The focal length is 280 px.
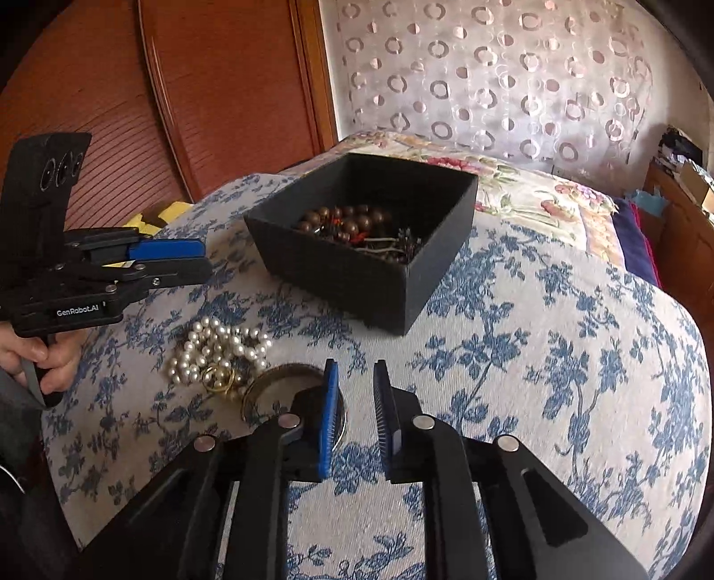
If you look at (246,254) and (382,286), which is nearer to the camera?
(382,286)

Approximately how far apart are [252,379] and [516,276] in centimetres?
19.8

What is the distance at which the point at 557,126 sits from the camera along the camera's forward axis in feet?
3.771

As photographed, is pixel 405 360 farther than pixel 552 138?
No

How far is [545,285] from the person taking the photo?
174 millimetres

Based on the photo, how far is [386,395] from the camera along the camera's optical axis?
0.310ft

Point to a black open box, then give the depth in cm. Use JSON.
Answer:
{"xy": [357, 263], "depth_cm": 13.7}

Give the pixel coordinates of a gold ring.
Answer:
[218,378]

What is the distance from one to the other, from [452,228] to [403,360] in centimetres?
8.6

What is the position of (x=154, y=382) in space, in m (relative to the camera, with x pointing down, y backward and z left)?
(0.061, -0.158, 0.150)

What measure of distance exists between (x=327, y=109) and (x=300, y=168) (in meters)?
1.368

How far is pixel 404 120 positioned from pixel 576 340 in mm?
2133

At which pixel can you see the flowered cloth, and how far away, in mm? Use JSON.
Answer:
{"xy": [558, 358], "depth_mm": 136}

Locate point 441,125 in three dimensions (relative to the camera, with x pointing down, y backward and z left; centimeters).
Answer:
(-126.9, -162.7, -62.0)

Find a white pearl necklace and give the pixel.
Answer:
[214, 352]

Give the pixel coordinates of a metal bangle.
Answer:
(285, 389)

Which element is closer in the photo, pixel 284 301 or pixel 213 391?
pixel 213 391

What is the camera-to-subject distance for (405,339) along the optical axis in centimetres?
16.2

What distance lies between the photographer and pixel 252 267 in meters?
0.228

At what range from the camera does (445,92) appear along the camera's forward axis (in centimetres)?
141.9

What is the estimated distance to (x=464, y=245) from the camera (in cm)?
21.4

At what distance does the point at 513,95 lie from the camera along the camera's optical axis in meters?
1.184
